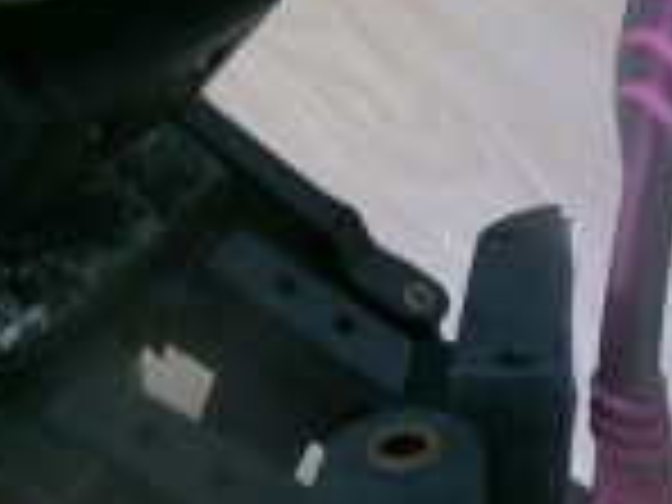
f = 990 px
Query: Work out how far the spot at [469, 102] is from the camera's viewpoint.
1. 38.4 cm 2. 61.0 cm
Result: 1. 38.4 cm
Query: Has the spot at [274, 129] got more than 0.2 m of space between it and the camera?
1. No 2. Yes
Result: 2. Yes
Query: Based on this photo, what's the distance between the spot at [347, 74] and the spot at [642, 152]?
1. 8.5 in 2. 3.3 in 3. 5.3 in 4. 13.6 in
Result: 4. 13.6 in
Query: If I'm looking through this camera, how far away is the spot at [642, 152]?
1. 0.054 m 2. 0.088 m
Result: 2. 0.088 m
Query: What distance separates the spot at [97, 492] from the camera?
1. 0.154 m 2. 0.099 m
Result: 2. 0.099 m
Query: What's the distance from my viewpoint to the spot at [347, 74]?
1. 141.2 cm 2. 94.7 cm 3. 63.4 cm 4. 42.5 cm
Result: 4. 42.5 cm
